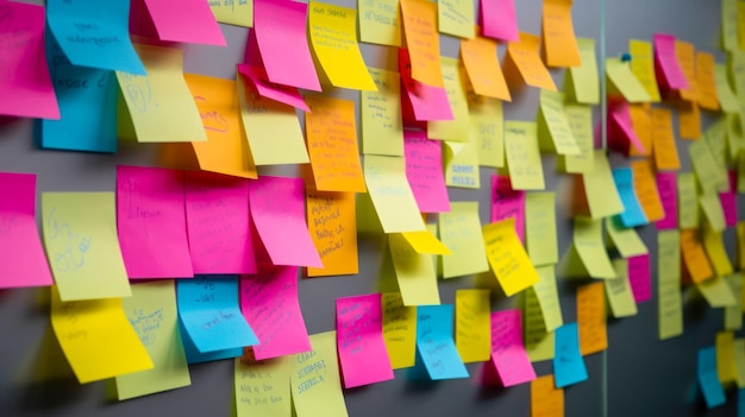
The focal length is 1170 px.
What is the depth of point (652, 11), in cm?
119.6
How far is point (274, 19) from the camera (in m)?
0.828
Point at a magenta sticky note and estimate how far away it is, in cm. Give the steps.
Location: (152, 222)
Opposite edges: (142, 166), (162, 277)
Size in pixels = √((162 − 142)² + (277 − 166)²) = 113 px
Actual size ≈ 7.4 cm
Depth = focal length × actual size ÷ size in pixels = 1170 × 7.4 ÷ 113 = 76.6 cm
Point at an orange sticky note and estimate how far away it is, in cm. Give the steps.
Location: (220, 127)
Opposite edges: (206, 76), (236, 176)
Size in pixels = √((236 − 206)² + (176 − 76)²) = 104 px
Actual size ≈ 7.1 cm
Depth = focal length × actual size ÷ size in pixels = 1170 × 7.1 ÷ 104 = 79.9 cm
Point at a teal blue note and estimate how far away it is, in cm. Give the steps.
Location: (568, 357)
Opposite edges: (567, 323), (569, 384)
Size in pixels = √((569 − 567)² + (384 − 323)²) = 61 px
Actual size ≈ 5.7 cm
Depth = focal length × actual size ÷ size in pixels = 1170 × 5.7 ÷ 61 = 109.3 cm
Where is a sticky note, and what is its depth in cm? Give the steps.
Location: (155, 340)
Opposite edges: (155, 282), (155, 392)
Size in pixels = 392 − 282 = 110 px
Actual size ≈ 7.3 cm
Depth = focal length × actual size ÷ size in pixels = 1170 × 7.3 ÷ 110 = 77.6 cm
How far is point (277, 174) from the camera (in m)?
0.838
